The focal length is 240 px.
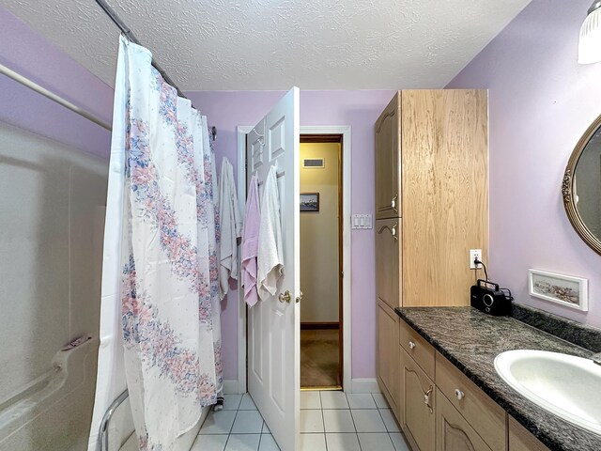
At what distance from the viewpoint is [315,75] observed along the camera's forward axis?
1711 millimetres

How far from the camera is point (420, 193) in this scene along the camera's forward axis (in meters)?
1.42

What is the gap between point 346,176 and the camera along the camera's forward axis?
191cm

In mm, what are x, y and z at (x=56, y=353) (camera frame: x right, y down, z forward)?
(-1193, 628, 1167)

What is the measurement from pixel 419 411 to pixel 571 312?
80 cm

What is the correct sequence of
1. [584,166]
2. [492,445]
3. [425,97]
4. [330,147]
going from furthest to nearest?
[330,147] → [425,97] → [584,166] → [492,445]

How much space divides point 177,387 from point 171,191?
920 millimetres

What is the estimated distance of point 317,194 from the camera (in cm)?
315

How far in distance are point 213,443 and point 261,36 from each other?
240 centimetres

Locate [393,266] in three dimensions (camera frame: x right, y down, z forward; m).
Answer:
(0.59, 0.26, 1.51)

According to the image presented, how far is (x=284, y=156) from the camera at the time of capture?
1.36m

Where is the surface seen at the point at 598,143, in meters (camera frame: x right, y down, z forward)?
(1.12, -0.31, 0.90)

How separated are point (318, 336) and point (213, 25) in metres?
3.03

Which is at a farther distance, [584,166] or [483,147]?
[483,147]

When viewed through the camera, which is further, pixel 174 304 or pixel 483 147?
pixel 483 147

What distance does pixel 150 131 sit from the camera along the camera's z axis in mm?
987

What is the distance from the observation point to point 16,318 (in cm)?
102

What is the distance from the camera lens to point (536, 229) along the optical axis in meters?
1.13

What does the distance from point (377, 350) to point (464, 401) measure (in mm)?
1069

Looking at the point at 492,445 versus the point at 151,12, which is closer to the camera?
the point at 492,445

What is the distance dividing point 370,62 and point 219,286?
1828mm

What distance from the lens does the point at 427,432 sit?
110 centimetres

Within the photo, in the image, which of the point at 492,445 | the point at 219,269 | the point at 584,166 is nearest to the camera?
the point at 492,445
